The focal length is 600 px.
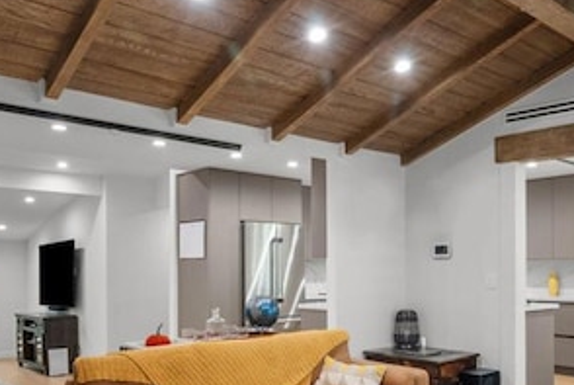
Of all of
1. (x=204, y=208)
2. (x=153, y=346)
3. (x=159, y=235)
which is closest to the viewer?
(x=153, y=346)

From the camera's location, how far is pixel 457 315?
568 cm

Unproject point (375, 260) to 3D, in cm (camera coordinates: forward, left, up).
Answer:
(606, -93, -71)

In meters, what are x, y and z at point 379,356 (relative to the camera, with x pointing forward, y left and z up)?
(5.55, -0.90, -1.58)

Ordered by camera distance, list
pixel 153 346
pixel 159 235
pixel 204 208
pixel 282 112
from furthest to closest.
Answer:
pixel 159 235 → pixel 204 208 → pixel 282 112 → pixel 153 346

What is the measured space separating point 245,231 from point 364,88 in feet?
8.93

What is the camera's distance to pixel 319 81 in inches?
188

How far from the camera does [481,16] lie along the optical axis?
4.30 m

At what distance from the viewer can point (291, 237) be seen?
758 centimetres

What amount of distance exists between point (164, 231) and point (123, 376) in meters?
4.77

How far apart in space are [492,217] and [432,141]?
3.48 feet

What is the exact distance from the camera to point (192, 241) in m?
7.06

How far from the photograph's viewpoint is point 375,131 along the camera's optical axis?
5.59 meters

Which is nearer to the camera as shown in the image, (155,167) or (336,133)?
(336,133)

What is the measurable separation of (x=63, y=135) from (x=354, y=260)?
280 centimetres

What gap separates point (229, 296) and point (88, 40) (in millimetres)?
3847

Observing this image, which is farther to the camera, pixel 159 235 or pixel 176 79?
pixel 159 235

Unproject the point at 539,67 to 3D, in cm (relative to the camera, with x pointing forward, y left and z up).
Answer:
(519, -222, 108)

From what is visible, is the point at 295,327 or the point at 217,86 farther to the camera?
the point at 295,327

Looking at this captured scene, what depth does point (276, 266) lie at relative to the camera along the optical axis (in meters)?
7.22

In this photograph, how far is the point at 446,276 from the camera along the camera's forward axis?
585cm

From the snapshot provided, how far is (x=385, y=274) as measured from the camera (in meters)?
6.11

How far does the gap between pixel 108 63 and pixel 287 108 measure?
1.54 m
